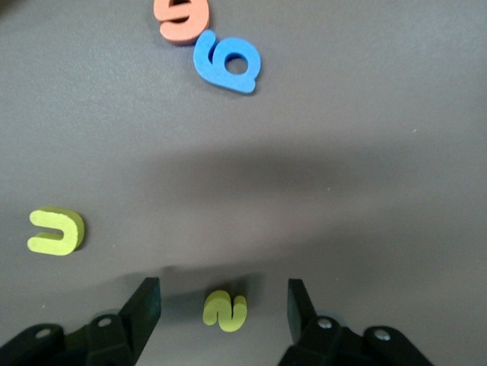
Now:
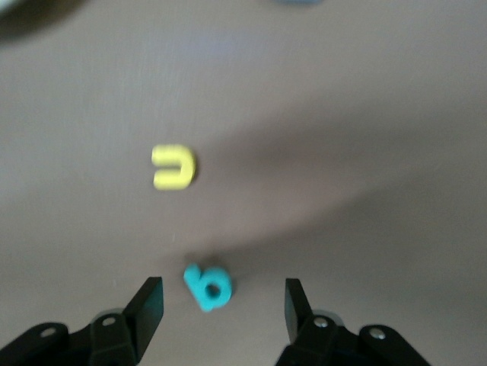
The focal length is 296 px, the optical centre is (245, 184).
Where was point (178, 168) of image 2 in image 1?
[60, 232]
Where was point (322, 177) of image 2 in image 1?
[221, 269]
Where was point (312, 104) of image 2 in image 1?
[224, 195]
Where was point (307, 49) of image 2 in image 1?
[229, 139]
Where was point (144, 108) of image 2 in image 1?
[34, 160]
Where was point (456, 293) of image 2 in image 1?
out of view
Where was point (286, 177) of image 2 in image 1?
[183, 263]
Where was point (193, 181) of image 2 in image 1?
[78, 249]
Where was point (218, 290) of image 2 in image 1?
out of view
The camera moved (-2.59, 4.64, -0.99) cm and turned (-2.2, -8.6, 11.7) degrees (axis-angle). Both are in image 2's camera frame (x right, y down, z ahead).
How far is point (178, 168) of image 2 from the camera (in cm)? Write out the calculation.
Same point in image 1: (60, 232)
Lens distortion: small
With the camera's turn undone = (60, 232) rotated by (2.2, 8.6, -11.7) degrees = (129, 247)
Shift in y = 247 - 168 = 79 px
Pixels from centre = 247 - 184 = 63 px
Depth = (focal length * move down - pixels from centre * move ahead) / shift = (296 * 4.64 - 63 * (-0.99)) / 79 = (1373.44 - (-62.37)) / 79 = 1435.81 / 79 = 18.2 cm
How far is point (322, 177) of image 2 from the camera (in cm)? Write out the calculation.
Same point in image 1: (221, 269)
Lens distortion: small
With the camera's turn undone = (221, 269) rotated by (2.2, 8.6, -11.7) degrees = (282, 256)
Shift in y = 256 - 177 = 79 px
Pixels from centre = 256 - 184 = 72 px
Depth = (focal length * move down - pixels from centre * move ahead) / shift = (296 * 4.64 - 72 * (-0.99)) / 79 = (1373.44 - (-71.28)) / 79 = 1444.72 / 79 = 18.3 cm
